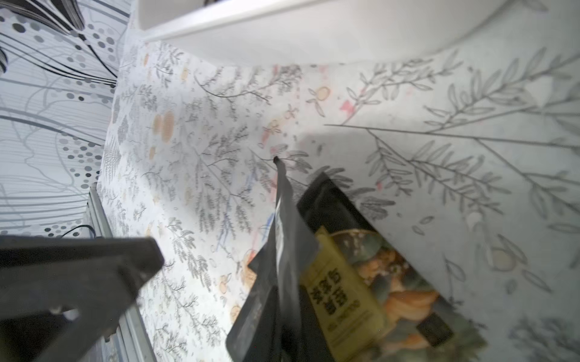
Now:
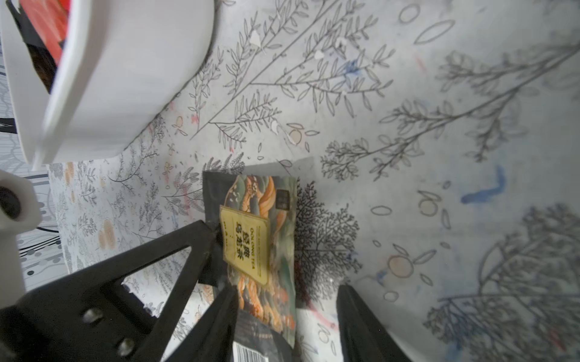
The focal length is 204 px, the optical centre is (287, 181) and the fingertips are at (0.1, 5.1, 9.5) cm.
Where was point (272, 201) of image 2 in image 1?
[415, 314]
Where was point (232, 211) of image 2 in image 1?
[337, 253]
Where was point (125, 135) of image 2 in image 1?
[249, 62]
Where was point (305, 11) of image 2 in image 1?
out of view
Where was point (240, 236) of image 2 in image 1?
[330, 283]
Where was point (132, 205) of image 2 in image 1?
[207, 125]
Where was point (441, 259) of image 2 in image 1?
out of view
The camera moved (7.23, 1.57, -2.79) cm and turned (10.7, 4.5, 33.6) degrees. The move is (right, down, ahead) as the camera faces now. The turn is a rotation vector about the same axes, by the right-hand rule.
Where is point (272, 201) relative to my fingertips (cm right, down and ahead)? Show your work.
In image 1: (415, 314)
Lens distortion: small
Corrected for the turn = (415, 314) rotated by (-10.7, -4.5, -33.6) degrees = (470, 264)
Parallax in x = 470 − 272 = 198 px
Pixels from centre = 470 − 287 = 183 px
Depth = (focal length × move right − pixels from centre × move ahead) ÷ parallax = (204 × 7.23 − 183 × (-2.79)) ÷ 198 = (1474.92 − (-510.57)) ÷ 198 = 1985.49 ÷ 198 = 10.0 cm
Right of the camera = (x − centre x) × depth ÷ focal length = (272 − 287) × 10.0 ÷ 204 = -0.7 cm
Down from the camera = (y − centre y) × depth ÷ focal length = (201 − 181) × 10.0 ÷ 204 = 1.0 cm
From the fingertips = (right, down, depth) − fingertips = (-0.7, 1.0, 10.0) − (0.1, 5.1, 9.5) = (-0.8, -4.1, 0.5) cm
Between the fingers? no
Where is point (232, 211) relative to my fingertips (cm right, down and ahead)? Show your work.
In image 1: (337, 253)
Lens distortion: small
Corrected for the turn = (337, 253) rotated by (-10.7, -4.5, -33.6) degrees = (368, 256)
Parallax in x = 368 − 232 = 136 px
Pixels from centre = 368 − 287 = 81 px
Depth = (focal length × move right − pixels from centre × move ahead) ÷ parallax = (204 × 7.23 − 81 × (-2.79)) ÷ 136 = (1474.92 − (-225.99)) ÷ 136 = 1700.91 ÷ 136 = 12.5 cm
Right of the camera = (x − centre x) × depth ÷ focal length = (232 − 287) × 12.5 ÷ 204 = -3.4 cm
Down from the camera = (y − centre y) × depth ÷ focal length = (211 − 181) × 12.5 ÷ 204 = 1.8 cm
From the fingertips = (right, down, depth) − fingertips = (-3.4, 1.8, 12.5) − (0.1, 5.1, 9.5) = (-3.5, -3.3, 3.0) cm
Between the fingers? no
